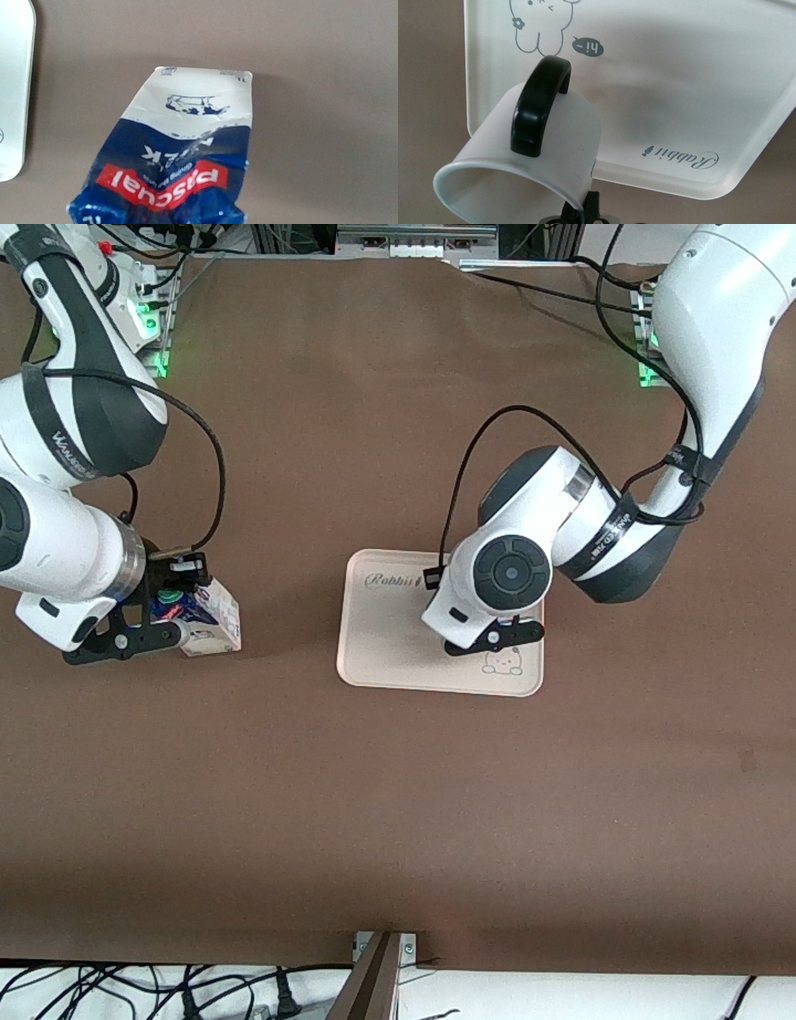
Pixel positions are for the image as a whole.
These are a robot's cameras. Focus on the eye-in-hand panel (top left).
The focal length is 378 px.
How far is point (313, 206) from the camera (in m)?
0.397
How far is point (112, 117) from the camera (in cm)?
38.8
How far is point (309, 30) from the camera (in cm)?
33.5
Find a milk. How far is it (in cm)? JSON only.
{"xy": [173, 168], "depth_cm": 15.8}
